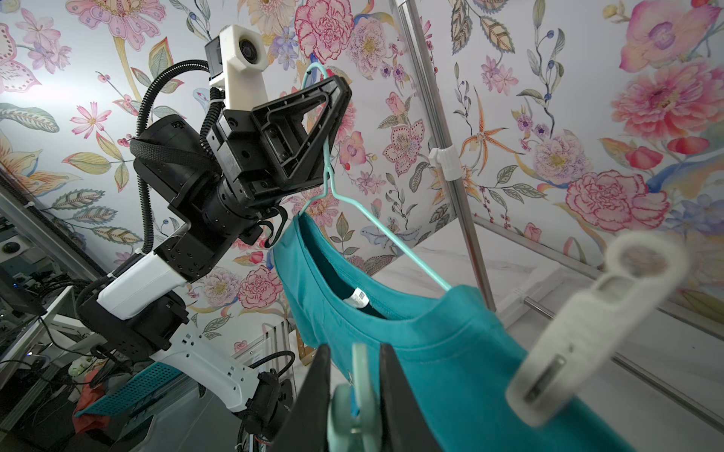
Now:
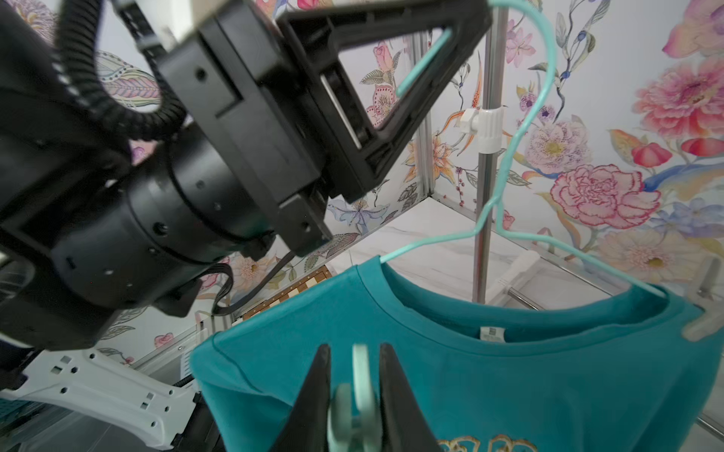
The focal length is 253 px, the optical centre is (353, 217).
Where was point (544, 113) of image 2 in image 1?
[540, 130]
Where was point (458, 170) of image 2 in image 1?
[481, 188]
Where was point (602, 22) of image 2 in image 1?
[563, 51]
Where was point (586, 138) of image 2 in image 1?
[582, 148]
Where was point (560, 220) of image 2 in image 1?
[582, 228]
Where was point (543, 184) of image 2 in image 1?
[557, 194]
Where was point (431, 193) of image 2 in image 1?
[462, 213]
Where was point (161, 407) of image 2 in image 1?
[239, 378]
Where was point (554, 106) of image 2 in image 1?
[546, 123]
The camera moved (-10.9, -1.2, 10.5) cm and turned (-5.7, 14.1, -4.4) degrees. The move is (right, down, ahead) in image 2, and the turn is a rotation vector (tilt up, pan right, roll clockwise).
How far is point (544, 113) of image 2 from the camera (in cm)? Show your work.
Same point in image 1: (540, 130)
Lens distortion: small, but non-square pixels can throw off triangulation
Depth ~ 51.3 cm
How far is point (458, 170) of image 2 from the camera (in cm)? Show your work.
Same point in image 1: (481, 188)
Lens distortion: small
Without the rotation = (481, 188) rotated by (5.7, -14.1, 4.4) degrees = (414, 173)
Shift in x = 414 - 458 = -44 px
Pixels from centre = 414 - 353 = 61 px
Depth = (focal length * move right - pixels from centre * move ahead) / shift = (253 * (-10.9) - 61 * 10.5) / (-44) = (-2757.7 - 640.5) / (-44) = -3398.2 / (-44) = 77.2 cm
